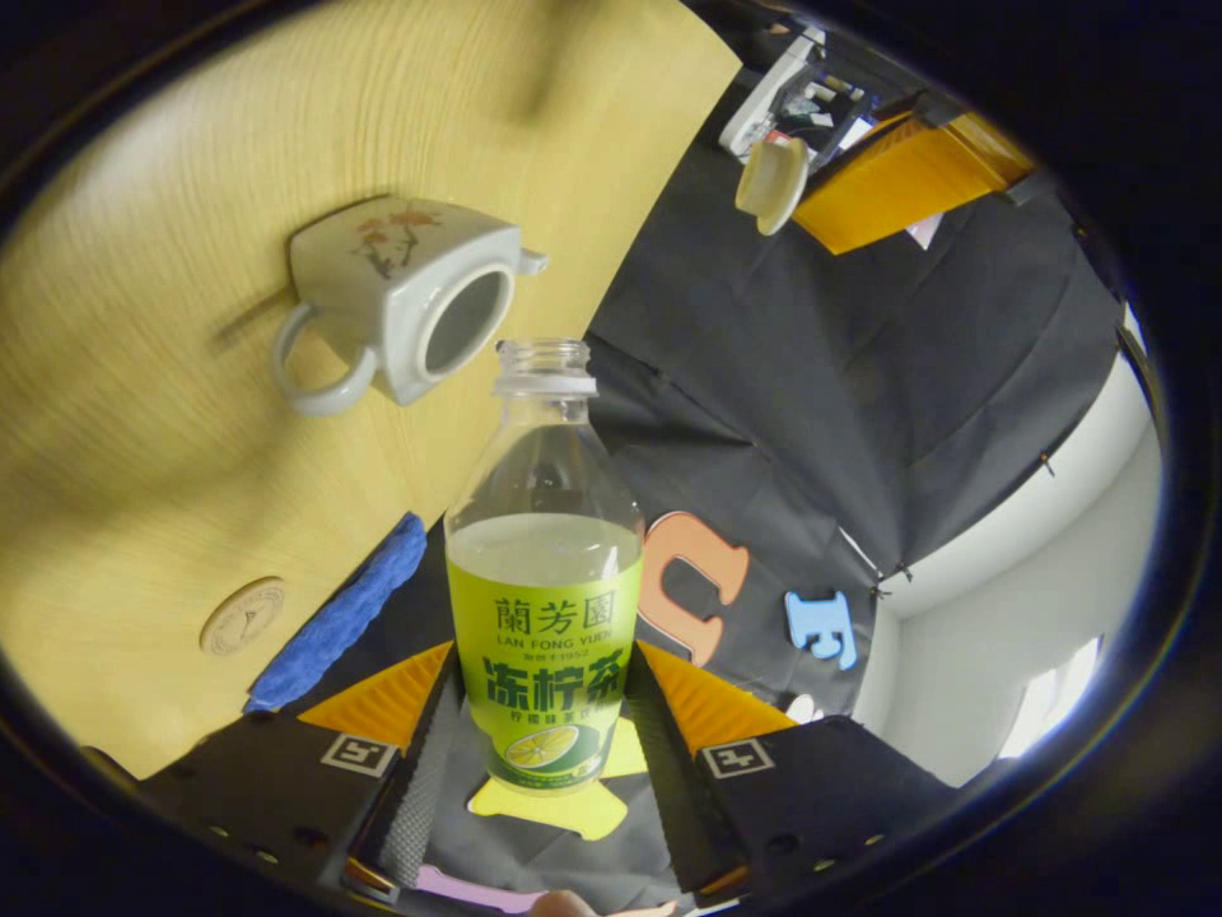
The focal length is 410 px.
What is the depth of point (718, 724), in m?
0.08
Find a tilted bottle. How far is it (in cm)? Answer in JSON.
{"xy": [546, 599], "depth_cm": 9.4}
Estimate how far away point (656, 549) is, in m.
0.78
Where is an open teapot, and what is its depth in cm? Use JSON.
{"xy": [409, 301], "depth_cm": 9.9}
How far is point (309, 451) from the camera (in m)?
0.22
